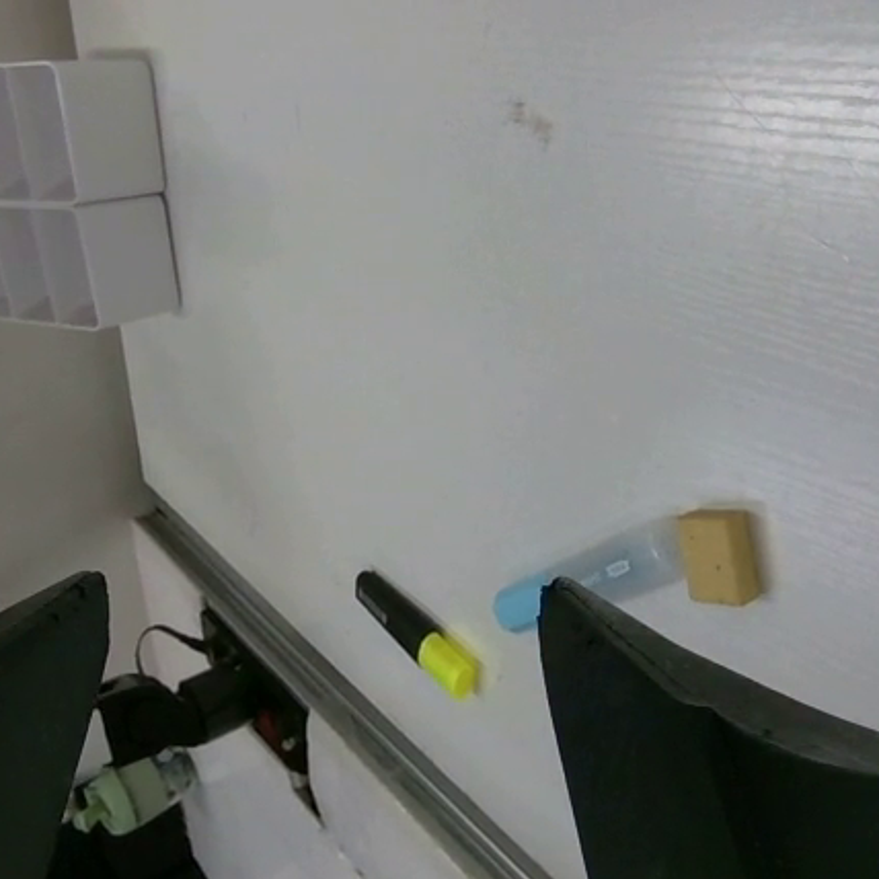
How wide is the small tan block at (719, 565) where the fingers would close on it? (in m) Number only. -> 0.023
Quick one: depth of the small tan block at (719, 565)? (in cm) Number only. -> 28.4
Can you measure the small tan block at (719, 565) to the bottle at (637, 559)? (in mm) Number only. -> 40
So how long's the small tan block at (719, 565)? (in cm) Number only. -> 3.5
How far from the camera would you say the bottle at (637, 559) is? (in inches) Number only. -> 12.6
